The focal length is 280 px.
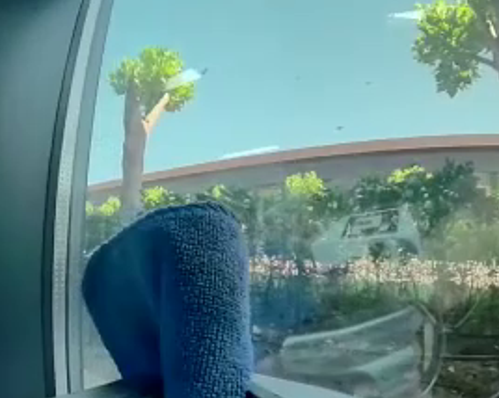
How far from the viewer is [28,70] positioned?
6.74 inches

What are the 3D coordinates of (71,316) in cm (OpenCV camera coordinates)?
(-14.3, 9.4, 18.5)

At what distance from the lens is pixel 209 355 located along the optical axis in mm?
71

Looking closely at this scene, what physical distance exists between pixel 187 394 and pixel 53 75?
0.25m

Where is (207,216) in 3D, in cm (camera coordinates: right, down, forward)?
(-1.5, 0.6, 9.7)

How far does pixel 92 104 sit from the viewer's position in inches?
8.78

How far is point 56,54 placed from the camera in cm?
19.3

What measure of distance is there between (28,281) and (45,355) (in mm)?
63

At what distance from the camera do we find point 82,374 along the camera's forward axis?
0.597 feet

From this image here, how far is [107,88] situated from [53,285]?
177 mm

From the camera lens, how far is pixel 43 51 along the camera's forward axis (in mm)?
182

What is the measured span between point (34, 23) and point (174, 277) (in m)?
0.24

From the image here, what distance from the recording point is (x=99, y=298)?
9.5 centimetres

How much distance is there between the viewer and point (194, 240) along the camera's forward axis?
0.302 ft

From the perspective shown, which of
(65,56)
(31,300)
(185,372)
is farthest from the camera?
(65,56)

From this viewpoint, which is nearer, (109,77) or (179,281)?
(179,281)

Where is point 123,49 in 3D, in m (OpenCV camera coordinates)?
(-0.110, -0.141, 0.228)

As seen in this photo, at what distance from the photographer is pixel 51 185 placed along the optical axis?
185 mm

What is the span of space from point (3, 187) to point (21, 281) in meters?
0.07

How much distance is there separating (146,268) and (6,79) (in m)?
0.19

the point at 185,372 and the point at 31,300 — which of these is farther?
the point at 31,300

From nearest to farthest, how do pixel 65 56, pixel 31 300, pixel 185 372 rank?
pixel 185 372 < pixel 31 300 < pixel 65 56

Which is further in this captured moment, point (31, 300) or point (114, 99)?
point (114, 99)
